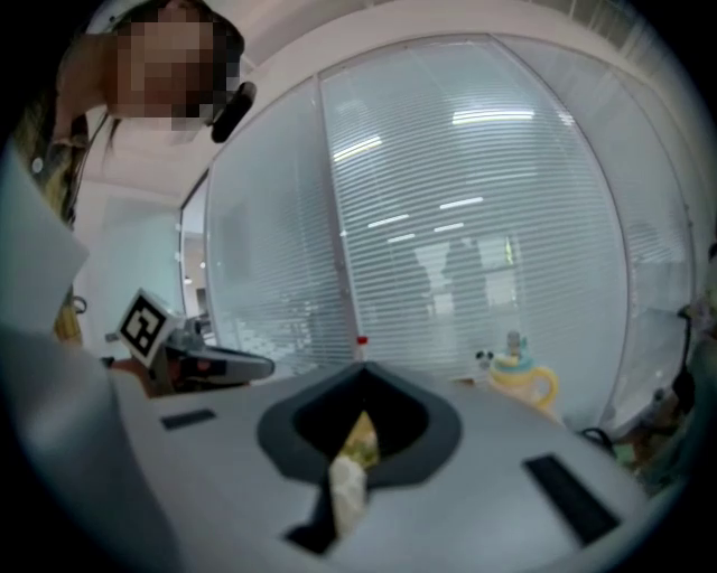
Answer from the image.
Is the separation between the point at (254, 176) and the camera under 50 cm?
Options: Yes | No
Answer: No
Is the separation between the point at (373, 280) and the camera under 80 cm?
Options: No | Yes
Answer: Yes
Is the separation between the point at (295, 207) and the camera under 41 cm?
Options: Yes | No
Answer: No
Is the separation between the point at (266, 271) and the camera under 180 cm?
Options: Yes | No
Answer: Yes
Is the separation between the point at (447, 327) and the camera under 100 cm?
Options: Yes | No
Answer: Yes
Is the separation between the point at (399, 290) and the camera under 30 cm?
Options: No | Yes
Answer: No
